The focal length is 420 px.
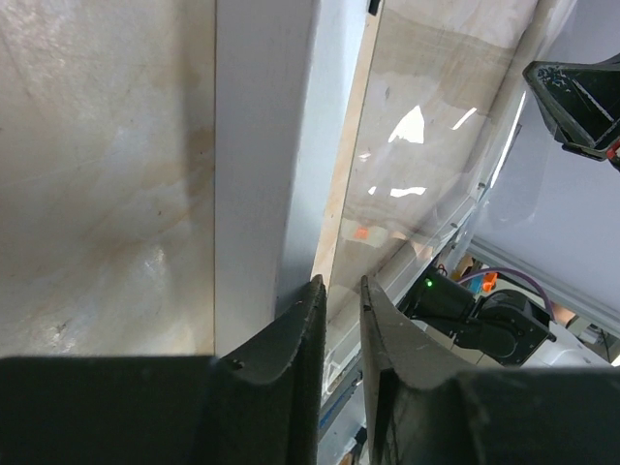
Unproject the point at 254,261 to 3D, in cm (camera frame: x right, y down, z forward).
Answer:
(-1.5, 0.8, 11.9)

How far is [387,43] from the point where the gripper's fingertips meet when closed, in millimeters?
91

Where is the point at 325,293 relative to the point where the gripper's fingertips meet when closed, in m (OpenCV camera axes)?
(-0.007, 0.000, -0.014)

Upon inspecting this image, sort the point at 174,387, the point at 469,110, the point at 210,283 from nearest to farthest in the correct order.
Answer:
1. the point at 174,387
2. the point at 210,283
3. the point at 469,110

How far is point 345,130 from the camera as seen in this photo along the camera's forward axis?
161 mm

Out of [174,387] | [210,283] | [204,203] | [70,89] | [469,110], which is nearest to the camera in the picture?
[174,387]

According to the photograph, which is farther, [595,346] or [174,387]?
[595,346]

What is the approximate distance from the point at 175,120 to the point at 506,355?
1.452 feet

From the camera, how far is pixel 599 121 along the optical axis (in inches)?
12.50

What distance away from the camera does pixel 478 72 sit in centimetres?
27.6

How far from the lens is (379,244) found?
28.5 centimetres

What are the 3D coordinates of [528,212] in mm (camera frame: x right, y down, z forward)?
(392, -35, 719)

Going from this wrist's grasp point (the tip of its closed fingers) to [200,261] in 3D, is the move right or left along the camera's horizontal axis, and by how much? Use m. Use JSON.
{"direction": "left", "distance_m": 0.044}

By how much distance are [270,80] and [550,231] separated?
0.769 metres

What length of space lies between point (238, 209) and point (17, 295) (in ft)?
0.166

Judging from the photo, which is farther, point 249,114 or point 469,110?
point 469,110

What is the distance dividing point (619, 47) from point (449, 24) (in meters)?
0.428

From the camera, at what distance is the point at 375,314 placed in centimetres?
10.4

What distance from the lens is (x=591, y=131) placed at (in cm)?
31.7

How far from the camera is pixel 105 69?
7.6cm

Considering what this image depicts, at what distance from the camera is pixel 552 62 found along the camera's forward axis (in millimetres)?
306

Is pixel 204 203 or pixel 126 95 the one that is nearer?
pixel 126 95

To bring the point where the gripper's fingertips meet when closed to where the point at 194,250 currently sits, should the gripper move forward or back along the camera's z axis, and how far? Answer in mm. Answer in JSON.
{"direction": "back", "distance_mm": 26}

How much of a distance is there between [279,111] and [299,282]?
0.058 m

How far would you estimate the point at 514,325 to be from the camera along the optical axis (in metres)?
0.429

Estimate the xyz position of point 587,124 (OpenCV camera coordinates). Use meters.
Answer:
(0.223, -0.087, 0.317)

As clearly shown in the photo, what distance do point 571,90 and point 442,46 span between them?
180mm
